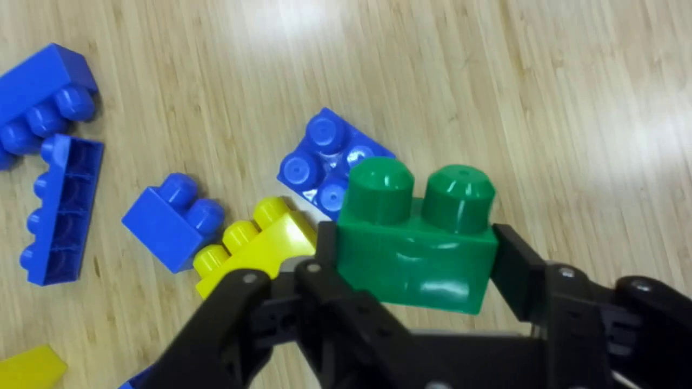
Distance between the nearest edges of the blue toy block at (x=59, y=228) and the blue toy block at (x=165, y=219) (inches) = 2.1
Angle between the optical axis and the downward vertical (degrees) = 10
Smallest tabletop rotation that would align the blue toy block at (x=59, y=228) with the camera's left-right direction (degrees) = 76
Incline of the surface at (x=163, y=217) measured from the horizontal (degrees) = 6
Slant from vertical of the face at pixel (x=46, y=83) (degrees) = 90
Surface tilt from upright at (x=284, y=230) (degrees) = 85
